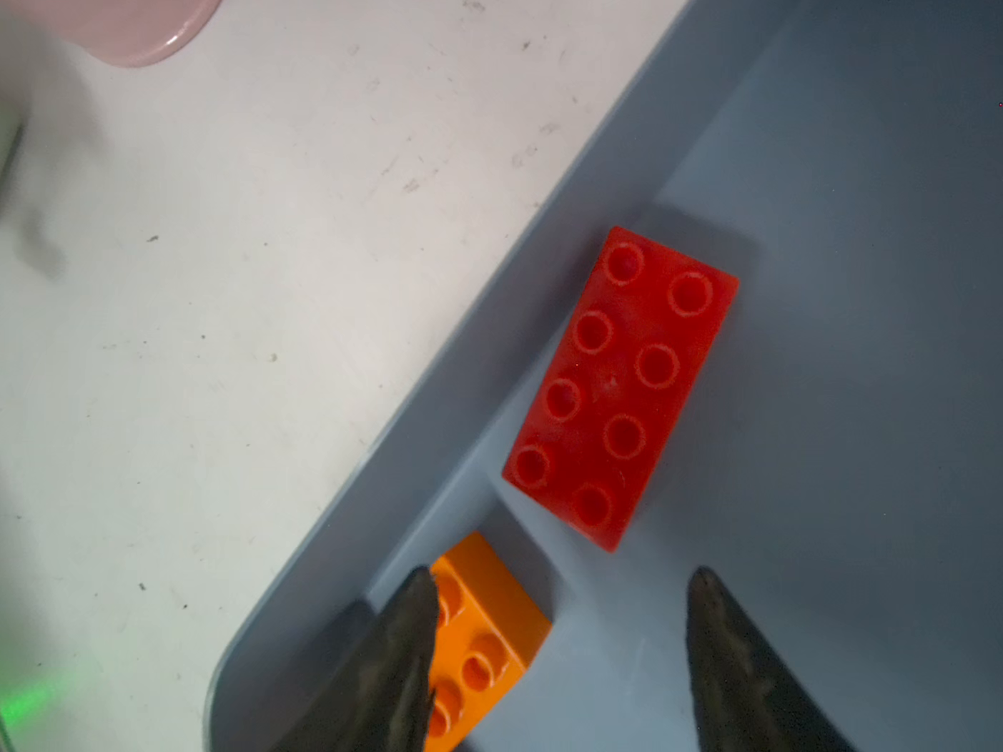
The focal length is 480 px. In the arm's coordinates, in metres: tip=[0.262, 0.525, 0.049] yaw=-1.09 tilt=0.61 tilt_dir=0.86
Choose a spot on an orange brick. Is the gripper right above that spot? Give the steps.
Orange brick: at (494, 630)
Going straight down, the gripper lands at: (589, 535)
Gap right in the image ≈ -0.020 m
Gap up in the image ≈ -0.016 m
Image right, in the arm's axes = (cos(yaw), sin(yaw)) = (cos(-1.09), sin(-1.09)) = (0.462, -0.887)
Image up, in the arm's axes = (-sin(yaw), cos(yaw)) = (0.887, 0.462)
Move = gap right × image right + gap up × image up = -0.020 × (0.462, -0.887) + (-0.016) × (0.887, 0.462) = (-0.023, 0.010) m
Target = tip + move = (0.262, 0.525) + (-0.023, 0.010) = (0.239, 0.535) m
Distance to move = √((-0.023)² + 0.010²) = 0.025 m
Lined up (within 0.02 m)? 0.025 ≥ 0.02, so no
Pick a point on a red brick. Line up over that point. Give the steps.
Red brick: at (621, 385)
Going straight down, the gripper lands at: (589, 535)
Gap right in the image ≈ 0.011 m
Gap up in the image ≈ 0.038 m
Image right, in the arm's axes = (cos(yaw), sin(yaw)) = (cos(-1.09), sin(-1.09)) = (0.462, -0.887)
Image up, in the arm's axes = (-sin(yaw), cos(yaw)) = (0.887, 0.462)
Move = gap right × image right + gap up × image up = 0.011 × (0.462, -0.887) + 0.038 × (0.887, 0.462) = (0.039, 0.008) m
Target = tip + move = (0.262, 0.525) + (0.039, 0.008) = (0.301, 0.533) m
Distance to move = √(0.039² + 0.008²) = 0.040 m
Lined up already (within 0.02 m)? 0.040 ≥ 0.02, so no
